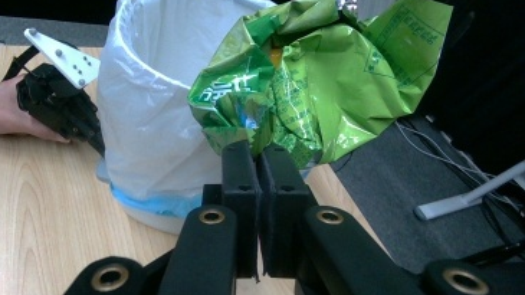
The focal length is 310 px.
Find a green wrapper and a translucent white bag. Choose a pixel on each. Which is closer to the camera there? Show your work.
Green wrapper: pixel (315, 104), depth ≈ 13.7 cm
Translucent white bag: pixel (176, 17), depth ≈ 33.2 cm
Compare the depths: 13.7 < 33.2
Answer: green wrapper
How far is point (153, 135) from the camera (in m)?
0.239
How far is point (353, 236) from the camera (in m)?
0.065
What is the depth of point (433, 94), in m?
1.921
